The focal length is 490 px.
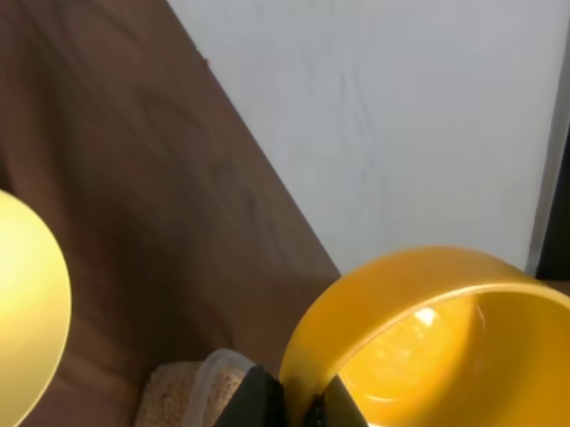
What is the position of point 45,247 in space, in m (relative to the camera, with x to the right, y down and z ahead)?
(-0.117, 0.017, 0.237)

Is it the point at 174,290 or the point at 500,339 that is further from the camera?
the point at 174,290

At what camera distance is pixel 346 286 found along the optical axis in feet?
0.32

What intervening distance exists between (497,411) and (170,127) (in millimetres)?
406

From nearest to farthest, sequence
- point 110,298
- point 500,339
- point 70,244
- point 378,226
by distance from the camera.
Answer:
point 500,339 → point 70,244 → point 110,298 → point 378,226

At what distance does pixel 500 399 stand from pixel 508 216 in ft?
2.19

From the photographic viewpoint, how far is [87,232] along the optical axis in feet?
1.22

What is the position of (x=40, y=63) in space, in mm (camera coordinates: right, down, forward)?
(-166, -103, 334)

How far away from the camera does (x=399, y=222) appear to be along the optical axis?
2.607 ft

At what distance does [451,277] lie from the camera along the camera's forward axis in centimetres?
8.9

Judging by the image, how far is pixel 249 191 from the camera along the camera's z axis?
0.63 metres

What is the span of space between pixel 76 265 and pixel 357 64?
331mm

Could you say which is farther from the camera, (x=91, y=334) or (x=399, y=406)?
(x=91, y=334)

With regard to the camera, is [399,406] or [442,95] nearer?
[399,406]

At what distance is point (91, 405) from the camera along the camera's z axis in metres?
0.37

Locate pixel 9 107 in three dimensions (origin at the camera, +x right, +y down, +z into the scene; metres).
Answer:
(-0.175, -0.067, 0.311)

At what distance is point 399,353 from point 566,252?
0.83 meters

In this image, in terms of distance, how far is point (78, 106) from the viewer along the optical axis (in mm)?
364

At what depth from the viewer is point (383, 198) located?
2.408ft

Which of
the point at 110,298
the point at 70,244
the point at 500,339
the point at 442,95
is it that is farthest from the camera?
the point at 442,95

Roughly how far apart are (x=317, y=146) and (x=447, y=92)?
0.601 feet

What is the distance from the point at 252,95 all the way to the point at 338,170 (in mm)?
178

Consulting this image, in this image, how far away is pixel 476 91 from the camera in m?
0.52
